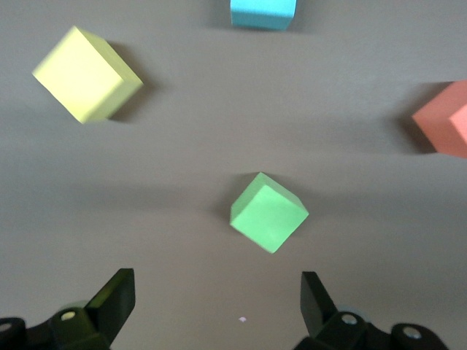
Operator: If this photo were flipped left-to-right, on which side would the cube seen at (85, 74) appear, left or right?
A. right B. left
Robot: A.
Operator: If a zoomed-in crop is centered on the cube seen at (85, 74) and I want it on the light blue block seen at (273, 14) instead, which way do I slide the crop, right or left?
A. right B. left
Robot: A.
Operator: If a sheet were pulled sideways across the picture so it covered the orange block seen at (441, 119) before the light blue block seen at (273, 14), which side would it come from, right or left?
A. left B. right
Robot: B.
